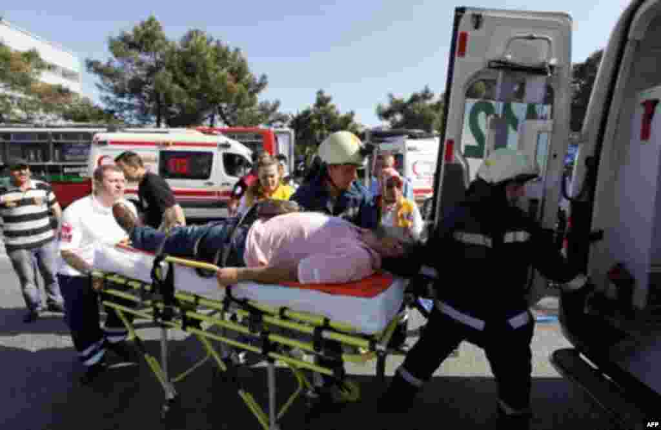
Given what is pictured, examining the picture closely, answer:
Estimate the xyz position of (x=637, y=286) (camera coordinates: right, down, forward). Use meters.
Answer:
(1.78, 0.41, 2.23)

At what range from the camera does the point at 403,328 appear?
8.61ft

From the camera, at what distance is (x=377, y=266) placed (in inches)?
79.8

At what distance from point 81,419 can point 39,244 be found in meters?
2.36

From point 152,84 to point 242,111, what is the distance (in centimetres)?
545

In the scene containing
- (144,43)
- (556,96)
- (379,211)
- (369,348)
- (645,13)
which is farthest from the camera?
(144,43)

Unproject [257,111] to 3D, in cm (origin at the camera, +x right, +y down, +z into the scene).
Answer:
(-506, -716, 2653)

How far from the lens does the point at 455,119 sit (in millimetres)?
2625

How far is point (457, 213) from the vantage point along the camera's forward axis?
2.02 meters

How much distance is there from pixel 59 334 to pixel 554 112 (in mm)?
4637

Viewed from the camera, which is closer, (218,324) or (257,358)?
(218,324)

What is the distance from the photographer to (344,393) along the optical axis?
7.61 feet

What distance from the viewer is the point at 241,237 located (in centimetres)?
219

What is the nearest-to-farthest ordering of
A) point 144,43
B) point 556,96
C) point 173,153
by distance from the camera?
point 556,96 < point 173,153 < point 144,43

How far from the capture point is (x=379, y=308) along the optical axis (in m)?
1.66

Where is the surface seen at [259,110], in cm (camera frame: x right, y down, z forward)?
(-497, -733, 2700)

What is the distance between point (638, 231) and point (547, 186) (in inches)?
21.1

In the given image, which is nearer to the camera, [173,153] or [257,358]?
[257,358]

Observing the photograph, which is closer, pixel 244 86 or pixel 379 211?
pixel 379 211

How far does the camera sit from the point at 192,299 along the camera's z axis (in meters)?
2.12

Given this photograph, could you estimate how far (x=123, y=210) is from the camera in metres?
2.62

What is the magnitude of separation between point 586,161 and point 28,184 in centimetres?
505

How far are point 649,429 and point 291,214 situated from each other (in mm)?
1828
